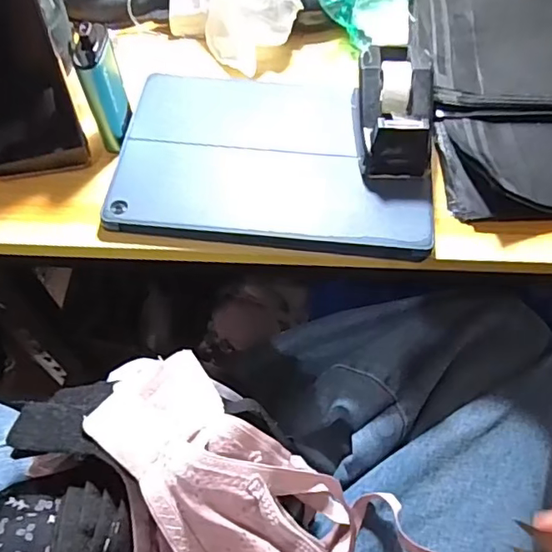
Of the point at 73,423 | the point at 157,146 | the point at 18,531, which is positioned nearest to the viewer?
the point at 18,531

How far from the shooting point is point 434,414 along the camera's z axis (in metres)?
0.439

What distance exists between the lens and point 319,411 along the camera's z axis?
0.443m

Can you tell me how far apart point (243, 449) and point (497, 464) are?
24.8 cm

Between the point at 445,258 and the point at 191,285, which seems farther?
the point at 191,285

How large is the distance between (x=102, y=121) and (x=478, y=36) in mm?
331

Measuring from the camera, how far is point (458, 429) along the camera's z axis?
1.398 ft

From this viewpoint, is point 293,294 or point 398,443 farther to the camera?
point 293,294

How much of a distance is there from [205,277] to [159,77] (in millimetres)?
623

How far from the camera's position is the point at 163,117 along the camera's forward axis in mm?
442

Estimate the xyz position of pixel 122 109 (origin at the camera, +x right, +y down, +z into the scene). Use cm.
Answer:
(-11.9, -12.9, 41.8)

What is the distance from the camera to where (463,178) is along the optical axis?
1.356ft

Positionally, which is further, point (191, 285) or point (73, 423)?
point (191, 285)

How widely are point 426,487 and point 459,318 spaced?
146mm

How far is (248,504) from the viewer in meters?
0.266

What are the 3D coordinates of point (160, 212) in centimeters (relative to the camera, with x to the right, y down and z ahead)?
(-8.6, -4.8, 40.4)

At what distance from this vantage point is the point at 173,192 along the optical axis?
0.412m

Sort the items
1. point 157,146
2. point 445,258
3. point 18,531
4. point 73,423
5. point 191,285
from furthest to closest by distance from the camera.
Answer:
point 191,285
point 157,146
point 445,258
point 73,423
point 18,531

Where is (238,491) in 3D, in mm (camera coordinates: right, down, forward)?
(-19, 105, 264)

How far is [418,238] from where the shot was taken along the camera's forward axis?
38.1 centimetres

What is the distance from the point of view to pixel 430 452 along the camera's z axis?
423 mm

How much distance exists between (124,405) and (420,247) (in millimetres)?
222

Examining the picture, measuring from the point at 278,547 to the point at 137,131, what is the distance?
31.9 cm
